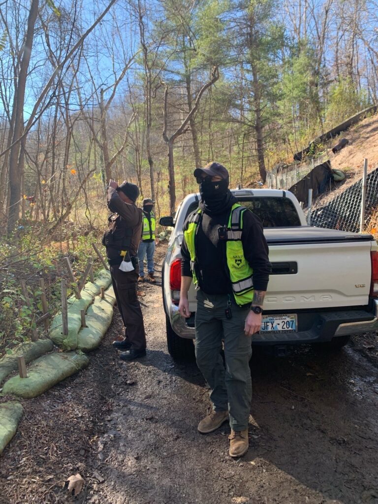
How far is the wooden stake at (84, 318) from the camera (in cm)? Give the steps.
Edges: (82, 309), (84, 327)
Real size ≈ 22.5 cm
Size in the image = √((84 - 82)² + (327 - 309)²) = 18 px
Focal length ≈ 350 px
Distance = focal length × real size / size in the image = 350 × 22.5 / 18 = 437.5 cm
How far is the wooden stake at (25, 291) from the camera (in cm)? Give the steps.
Edges: (21, 279), (29, 306)
Real size ≈ 35.0 cm
Size in the image = √((29 - 21)² + (306 - 279)²) = 28 px
Distance = focal length × real size / size in the image = 350 × 35.0 / 28 = 437.5 cm
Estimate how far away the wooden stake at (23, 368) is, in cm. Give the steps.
Edges: (20, 356), (23, 378)
Real size ≈ 19.1 cm
Size in the image = √((23 - 20)² + (378 - 356)²) = 22 px
Distance = focal length × real size / size in the image = 350 × 19.1 / 22 = 303.9 cm
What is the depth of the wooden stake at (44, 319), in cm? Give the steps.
Edges: (36, 324), (50, 314)
Real size ≈ 20.7 cm
Size in the image = √((50 - 36)² + (324 - 314)²) = 17 px
Distance = focal length × real size / size in the image = 350 × 20.7 / 17 = 426.2 cm
